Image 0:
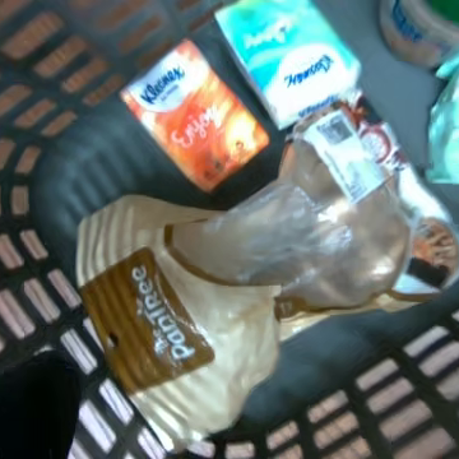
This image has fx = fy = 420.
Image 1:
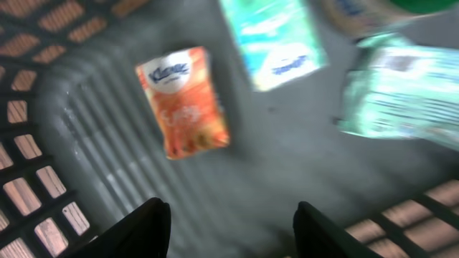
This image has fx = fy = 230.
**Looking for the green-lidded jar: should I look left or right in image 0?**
right

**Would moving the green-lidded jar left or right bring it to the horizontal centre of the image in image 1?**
left

